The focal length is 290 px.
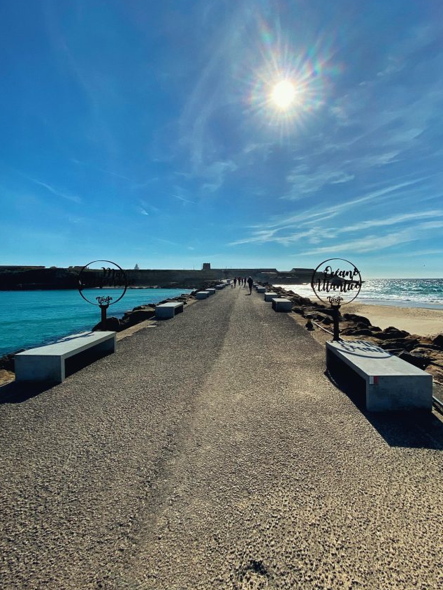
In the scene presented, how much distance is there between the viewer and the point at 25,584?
2.26 metres

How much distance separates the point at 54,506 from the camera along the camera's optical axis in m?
2.97

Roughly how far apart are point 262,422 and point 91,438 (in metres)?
2.41

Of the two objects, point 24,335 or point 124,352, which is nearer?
point 124,352

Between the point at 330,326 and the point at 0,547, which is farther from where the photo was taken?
the point at 330,326

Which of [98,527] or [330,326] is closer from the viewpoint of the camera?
[98,527]

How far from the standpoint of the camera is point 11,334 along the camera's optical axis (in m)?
23.0

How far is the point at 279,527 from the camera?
2.61 metres

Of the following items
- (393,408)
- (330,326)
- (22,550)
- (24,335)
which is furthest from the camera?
(24,335)

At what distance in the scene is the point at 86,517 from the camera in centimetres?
283

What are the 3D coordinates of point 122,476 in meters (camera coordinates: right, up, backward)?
(-1.09, -2.03, -3.36)

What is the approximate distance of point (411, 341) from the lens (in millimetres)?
9822

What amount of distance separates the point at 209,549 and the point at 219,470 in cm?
95

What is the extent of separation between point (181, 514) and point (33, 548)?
120 cm

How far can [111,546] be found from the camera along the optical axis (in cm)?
252

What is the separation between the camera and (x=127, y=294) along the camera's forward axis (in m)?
66.2

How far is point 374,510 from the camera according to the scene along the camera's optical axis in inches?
107

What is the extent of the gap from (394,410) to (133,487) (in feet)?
12.9

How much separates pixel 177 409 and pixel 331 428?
2443 millimetres

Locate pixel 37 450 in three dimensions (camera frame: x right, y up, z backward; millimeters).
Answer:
(-2325, -1988, -3884)

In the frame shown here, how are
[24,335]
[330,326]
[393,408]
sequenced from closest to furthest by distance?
[393,408]
[330,326]
[24,335]

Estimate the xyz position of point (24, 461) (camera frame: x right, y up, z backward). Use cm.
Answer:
(-236, -200, -368)

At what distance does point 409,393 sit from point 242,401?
2718 millimetres
